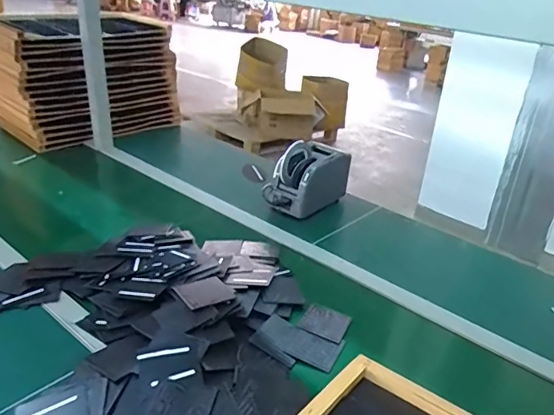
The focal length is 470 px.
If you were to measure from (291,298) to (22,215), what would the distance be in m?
0.99

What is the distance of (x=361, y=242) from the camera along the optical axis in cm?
115.5

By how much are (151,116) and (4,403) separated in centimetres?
110.8

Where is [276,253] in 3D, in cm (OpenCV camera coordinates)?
(0.0, 9.7, 98.5)

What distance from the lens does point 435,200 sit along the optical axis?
253.2 cm

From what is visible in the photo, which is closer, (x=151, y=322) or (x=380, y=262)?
(x=151, y=322)

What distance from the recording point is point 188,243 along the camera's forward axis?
0.98 metres

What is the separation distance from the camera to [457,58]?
7.354 ft

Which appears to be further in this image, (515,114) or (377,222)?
(515,114)

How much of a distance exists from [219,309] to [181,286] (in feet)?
0.29

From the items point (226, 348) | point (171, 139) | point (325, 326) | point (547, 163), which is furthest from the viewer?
point (547, 163)

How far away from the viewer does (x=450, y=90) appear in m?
2.35

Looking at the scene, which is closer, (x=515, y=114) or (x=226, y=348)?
(x=226, y=348)

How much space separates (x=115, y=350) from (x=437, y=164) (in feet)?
7.14

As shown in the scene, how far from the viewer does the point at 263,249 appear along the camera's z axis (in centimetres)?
98.8

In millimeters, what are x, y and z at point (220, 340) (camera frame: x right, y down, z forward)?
(-83, 199, 705)

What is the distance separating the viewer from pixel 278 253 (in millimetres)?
989

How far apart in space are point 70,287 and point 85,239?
663mm

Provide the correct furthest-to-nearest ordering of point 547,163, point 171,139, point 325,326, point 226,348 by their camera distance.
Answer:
point 547,163
point 171,139
point 325,326
point 226,348

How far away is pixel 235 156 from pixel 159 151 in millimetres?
325

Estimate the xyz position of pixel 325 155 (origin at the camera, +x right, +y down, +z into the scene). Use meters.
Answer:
(0.121, -0.128, 1.137)

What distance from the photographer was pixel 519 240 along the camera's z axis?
2.31m

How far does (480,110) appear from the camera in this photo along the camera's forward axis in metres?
2.29
